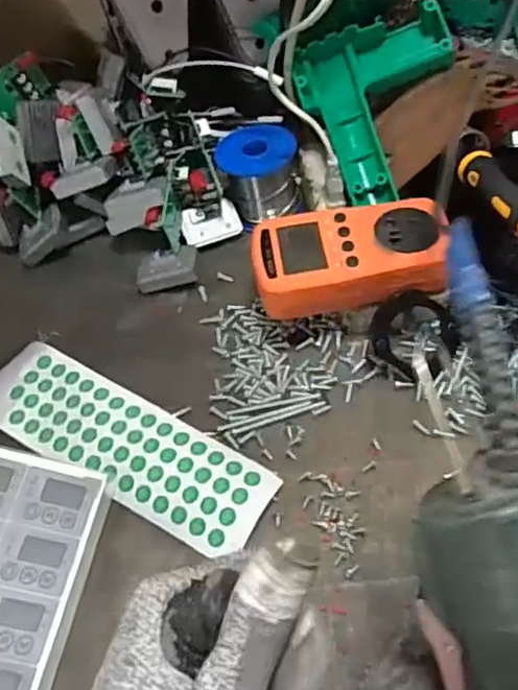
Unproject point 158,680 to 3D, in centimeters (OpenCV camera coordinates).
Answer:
(-3.2, 10.7, 21.2)

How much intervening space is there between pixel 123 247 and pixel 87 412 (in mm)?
156

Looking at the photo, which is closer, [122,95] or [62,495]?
[62,495]

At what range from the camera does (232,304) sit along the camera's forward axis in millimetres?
463

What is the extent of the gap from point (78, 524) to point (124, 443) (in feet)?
0.171

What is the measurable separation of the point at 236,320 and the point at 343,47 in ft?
0.741

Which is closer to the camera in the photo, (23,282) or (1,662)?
(1,662)

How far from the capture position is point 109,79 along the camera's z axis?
1.716ft

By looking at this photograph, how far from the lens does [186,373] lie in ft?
1.421

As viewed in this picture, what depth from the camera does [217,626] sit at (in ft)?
0.724

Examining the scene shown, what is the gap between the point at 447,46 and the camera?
43.5 cm

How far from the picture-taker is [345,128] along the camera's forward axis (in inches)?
18.11

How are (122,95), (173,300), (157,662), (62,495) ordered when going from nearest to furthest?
(157,662)
(62,495)
(173,300)
(122,95)

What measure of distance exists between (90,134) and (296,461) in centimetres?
28.8

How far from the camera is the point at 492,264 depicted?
430 mm

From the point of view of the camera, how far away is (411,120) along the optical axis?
455 millimetres

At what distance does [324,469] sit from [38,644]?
0.579ft

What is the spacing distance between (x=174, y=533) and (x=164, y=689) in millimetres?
157

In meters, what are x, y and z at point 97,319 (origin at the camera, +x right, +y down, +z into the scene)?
(-0.118, -0.019, 0.471)

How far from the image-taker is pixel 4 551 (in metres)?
0.359

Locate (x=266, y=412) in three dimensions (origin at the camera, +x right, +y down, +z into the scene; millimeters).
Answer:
(5, 43, 409)

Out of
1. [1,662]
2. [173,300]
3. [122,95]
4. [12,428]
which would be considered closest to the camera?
[1,662]

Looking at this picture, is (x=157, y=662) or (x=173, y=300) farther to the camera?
(x=173, y=300)
